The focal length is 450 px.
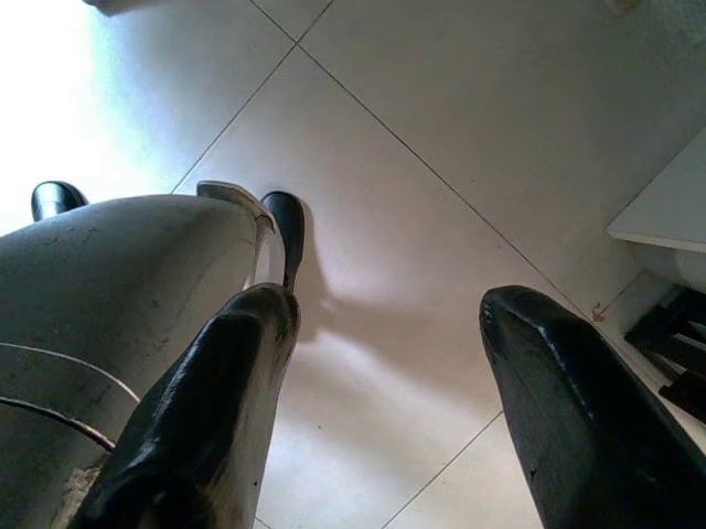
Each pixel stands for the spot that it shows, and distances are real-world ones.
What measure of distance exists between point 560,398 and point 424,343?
0.60m

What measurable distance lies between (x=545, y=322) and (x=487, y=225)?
57.5 cm

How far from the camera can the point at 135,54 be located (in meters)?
0.57

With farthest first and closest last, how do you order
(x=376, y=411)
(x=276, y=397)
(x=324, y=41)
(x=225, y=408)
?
1. (x=376, y=411)
2. (x=324, y=41)
3. (x=276, y=397)
4. (x=225, y=408)

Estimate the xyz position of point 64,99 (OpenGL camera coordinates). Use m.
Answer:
(-0.384, 0.215, -0.585)

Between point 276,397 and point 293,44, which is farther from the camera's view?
point 293,44

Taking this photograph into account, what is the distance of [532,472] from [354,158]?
55.3 centimetres

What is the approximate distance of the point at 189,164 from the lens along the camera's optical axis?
0.60 metres

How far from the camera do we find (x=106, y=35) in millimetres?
569

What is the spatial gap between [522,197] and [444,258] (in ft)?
0.45

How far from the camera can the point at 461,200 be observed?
61.5 cm

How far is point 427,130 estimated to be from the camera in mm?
596

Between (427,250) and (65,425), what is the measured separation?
22.22 inches

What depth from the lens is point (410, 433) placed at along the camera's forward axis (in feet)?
2.23

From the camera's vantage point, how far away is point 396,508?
2.311 ft

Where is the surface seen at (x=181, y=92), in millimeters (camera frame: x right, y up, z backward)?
(-227, 224, -583)

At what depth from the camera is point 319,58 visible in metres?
0.58

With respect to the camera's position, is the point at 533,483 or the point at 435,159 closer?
the point at 533,483

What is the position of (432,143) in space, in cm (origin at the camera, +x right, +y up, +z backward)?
(11.1, 15.9, -60.0)

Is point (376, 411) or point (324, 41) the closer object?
point (324, 41)

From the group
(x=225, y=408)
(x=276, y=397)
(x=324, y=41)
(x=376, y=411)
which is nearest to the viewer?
(x=225, y=408)

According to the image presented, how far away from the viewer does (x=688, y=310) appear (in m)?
0.59

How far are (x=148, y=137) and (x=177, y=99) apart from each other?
0.06 meters
